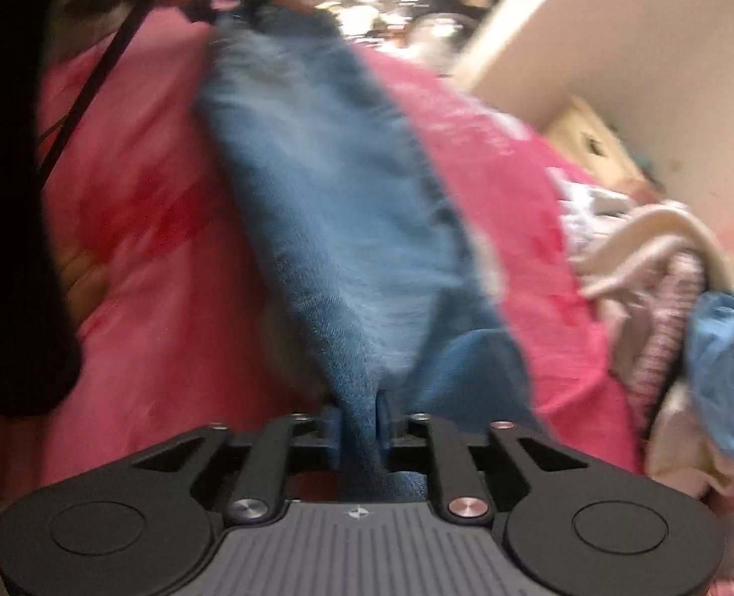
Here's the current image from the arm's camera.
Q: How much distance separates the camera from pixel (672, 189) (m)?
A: about 1.1 metres
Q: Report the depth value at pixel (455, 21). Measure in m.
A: about 1.4 metres
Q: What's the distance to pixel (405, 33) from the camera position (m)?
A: about 1.6 metres
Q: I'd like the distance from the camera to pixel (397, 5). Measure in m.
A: about 1.5 metres
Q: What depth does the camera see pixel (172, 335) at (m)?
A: about 0.2 metres
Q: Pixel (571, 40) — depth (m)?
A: about 1.1 metres
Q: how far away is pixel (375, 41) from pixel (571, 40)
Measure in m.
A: about 1.0 metres
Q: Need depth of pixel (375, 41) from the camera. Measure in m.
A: about 1.7 metres
